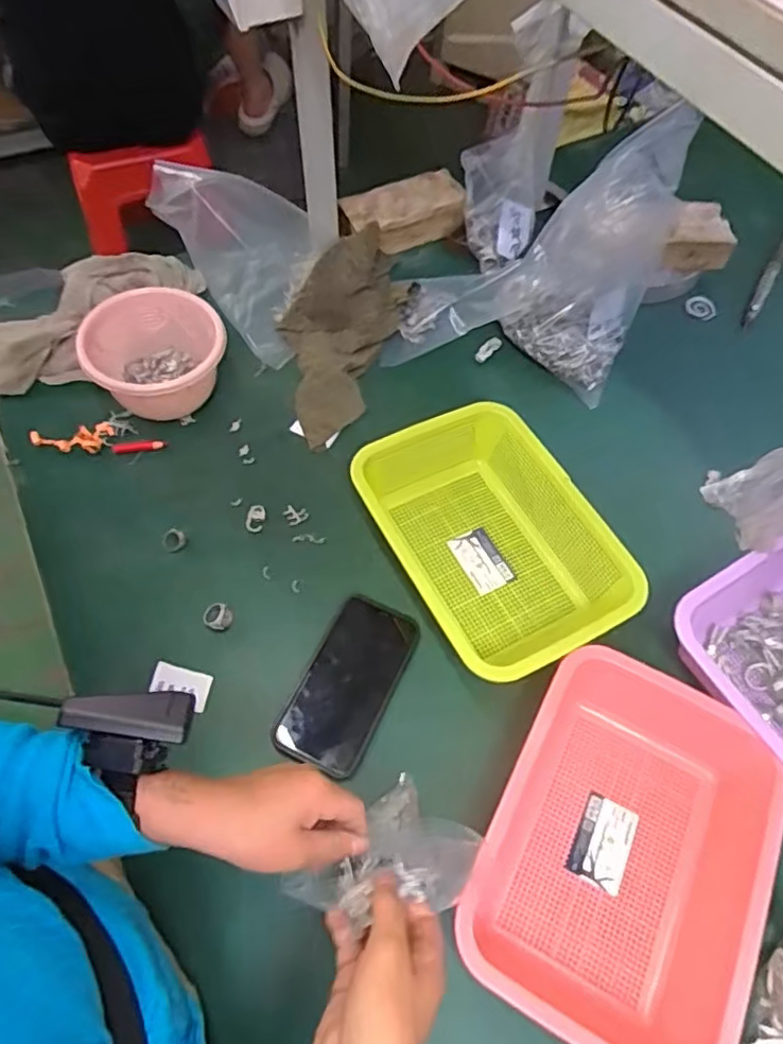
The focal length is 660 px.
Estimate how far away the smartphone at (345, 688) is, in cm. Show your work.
Edge pixels: (384, 604), (305, 763)
True span across the view ~ 16.5 cm
Apparent span = sqrt((384 - 305)**2 + (763 - 604)**2) = 178 px
Depth = focal length * true span / apparent span = 660 * 16.5 / 178 = 61.2 cm
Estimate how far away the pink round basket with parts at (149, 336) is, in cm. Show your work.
Edge pixels: (75, 346), (226, 346)
True span across the view ~ 16.8 cm
Apparent span = 226 - 75 = 151 px
Depth = focal length * true span / apparent span = 660 * 16.8 / 151 = 73.4 cm
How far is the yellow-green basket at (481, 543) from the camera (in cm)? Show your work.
Edge pixels: (428, 419), (573, 651)
True span across the view ~ 27.0 cm
Apparent span = sqrt((573 - 428)**2 + (651 - 419)**2) = 274 px
Depth = focal length * true span / apparent span = 660 * 27.0 / 274 = 65.0 cm
